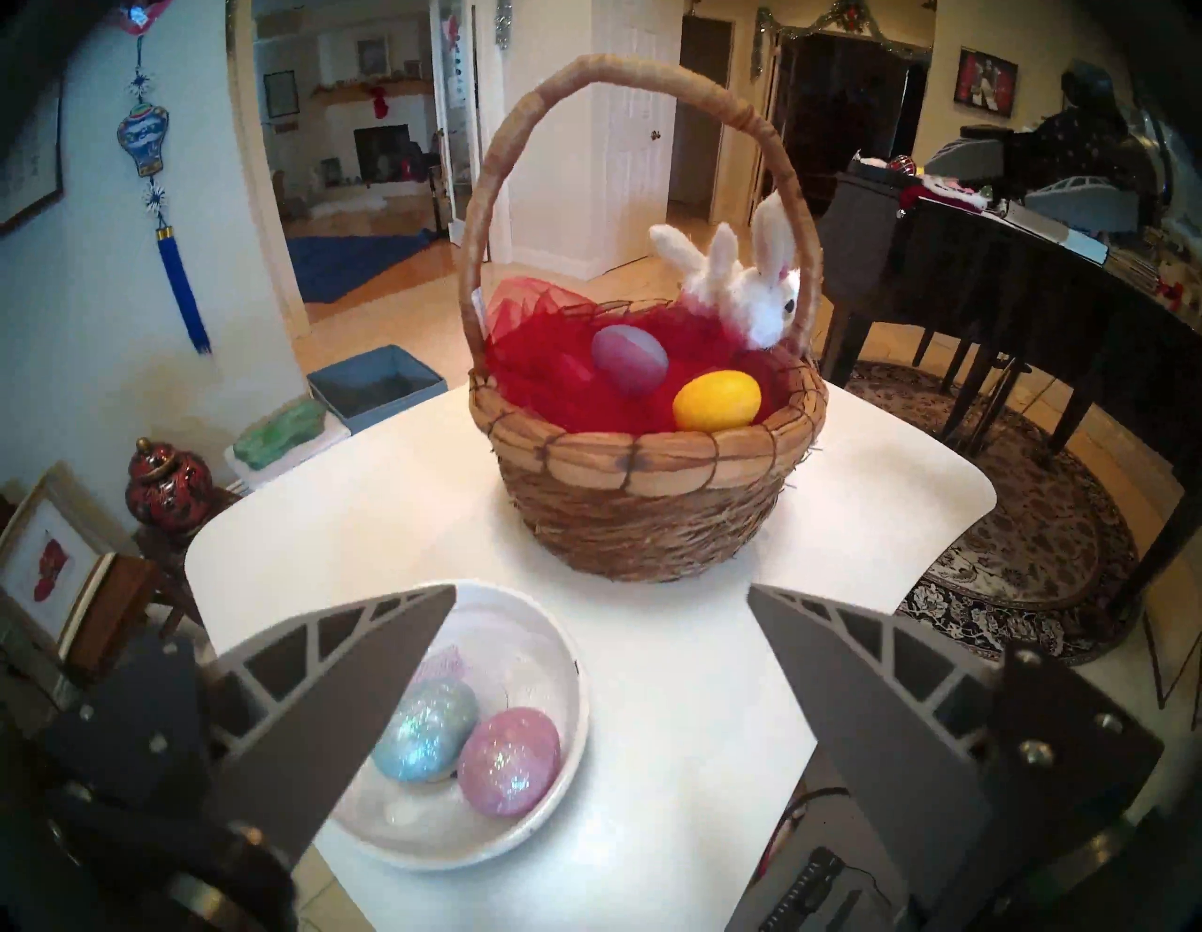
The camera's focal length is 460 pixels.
What would you say the width of the glittery pink egg at (509,759) is? (Unit: centimeters) Roughly is fine. -> Approx. 4 cm.
i need the depth for the yellow egg at (716,399)
(Unit: centimeters) Roughly is fine. -> Approx. 25 cm.
The purple egg at (629,359) — how wide is it in reality? (Unit: centimeters) Roughly is fine. -> Approx. 5 cm.
how far is the glittery pink egg at (509,759) from the purple egg at (629,359) in real life
(Unit: centimeters) Roughly is fine. -> Approx. 21 cm.
Out of the white plush bunny and the glittery blue egg at (425,729), which is closer in? -> The glittery blue egg.
The purple egg at (629,359) or the glittery pink egg at (509,759), farther from camera? -> The purple egg.
